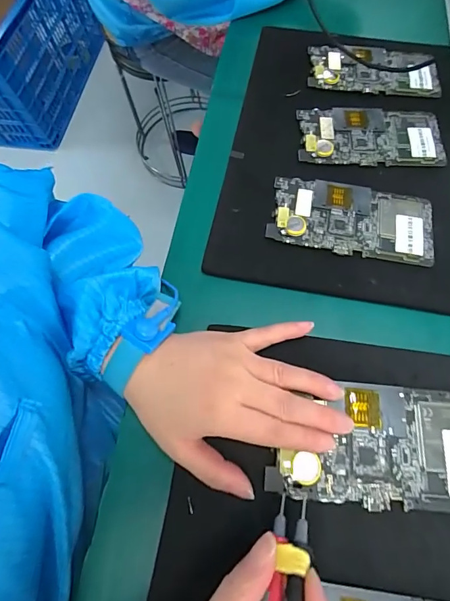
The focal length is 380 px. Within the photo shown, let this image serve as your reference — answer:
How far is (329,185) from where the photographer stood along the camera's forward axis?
353 mm

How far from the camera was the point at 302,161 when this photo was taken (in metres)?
0.37

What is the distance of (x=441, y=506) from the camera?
269 millimetres

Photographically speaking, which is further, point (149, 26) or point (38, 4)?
point (38, 4)

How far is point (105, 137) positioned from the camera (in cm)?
121.6

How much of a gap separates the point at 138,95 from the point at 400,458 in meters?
1.11

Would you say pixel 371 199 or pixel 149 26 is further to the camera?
pixel 149 26

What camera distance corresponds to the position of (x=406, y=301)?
0.33 m

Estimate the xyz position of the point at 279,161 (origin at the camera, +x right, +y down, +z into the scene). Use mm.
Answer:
(56, -145, 365)

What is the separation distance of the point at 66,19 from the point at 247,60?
1.20m

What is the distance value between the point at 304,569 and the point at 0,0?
61.14 inches

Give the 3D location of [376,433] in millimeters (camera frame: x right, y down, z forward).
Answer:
(108, 88, 281)

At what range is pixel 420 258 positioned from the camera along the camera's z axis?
1.084ft

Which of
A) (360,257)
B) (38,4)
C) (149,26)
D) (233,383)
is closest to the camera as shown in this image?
(233,383)

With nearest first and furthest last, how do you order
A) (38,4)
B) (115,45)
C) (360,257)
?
1. (360,257)
2. (115,45)
3. (38,4)

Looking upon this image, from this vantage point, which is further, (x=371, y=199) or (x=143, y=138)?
(x=143, y=138)

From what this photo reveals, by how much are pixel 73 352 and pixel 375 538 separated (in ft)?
0.76

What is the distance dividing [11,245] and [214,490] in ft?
0.68

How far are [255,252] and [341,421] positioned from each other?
155 millimetres

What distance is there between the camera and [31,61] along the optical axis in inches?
41.49

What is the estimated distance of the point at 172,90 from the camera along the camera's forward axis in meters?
1.16

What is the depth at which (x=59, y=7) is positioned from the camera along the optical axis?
1163 mm

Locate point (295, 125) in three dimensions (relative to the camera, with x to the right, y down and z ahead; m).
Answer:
(0.077, -0.192, 0.377)
